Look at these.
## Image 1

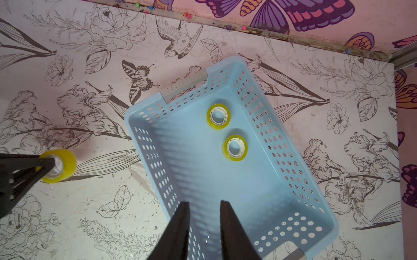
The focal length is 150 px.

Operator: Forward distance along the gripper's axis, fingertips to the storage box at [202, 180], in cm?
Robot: 15.4
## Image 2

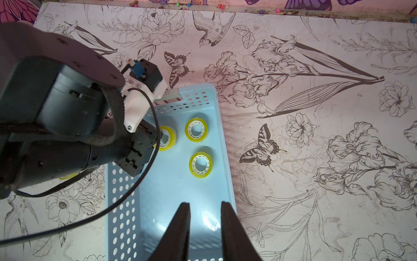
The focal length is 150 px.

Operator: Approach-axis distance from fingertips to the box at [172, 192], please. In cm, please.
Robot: 16.0
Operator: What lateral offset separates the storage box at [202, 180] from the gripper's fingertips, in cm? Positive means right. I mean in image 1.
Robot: -0.6
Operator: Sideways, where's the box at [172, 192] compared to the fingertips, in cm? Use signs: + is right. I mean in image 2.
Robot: -7.2
